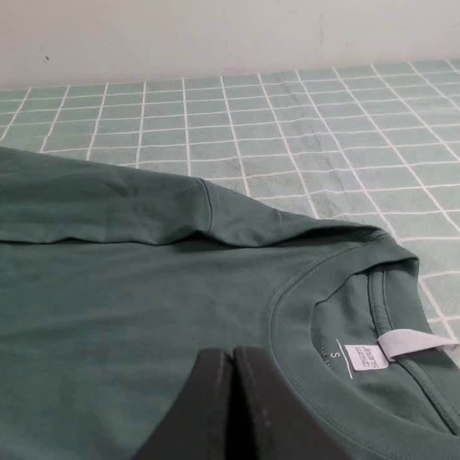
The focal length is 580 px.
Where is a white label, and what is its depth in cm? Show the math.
Location: (367, 356)
Edge pixels: (349, 358), (384, 356)
Span in pixels = sqrt((384 - 349)**2 + (358 - 356)**2) = 35 px
Physical span ~ 2.0 cm
Distance = focal length * physical span / span in pixels = 580 * 2.0 / 35 = 33.1 cm
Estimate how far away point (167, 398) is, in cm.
30.7
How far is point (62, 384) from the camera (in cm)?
31.8
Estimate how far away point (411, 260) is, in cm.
38.8
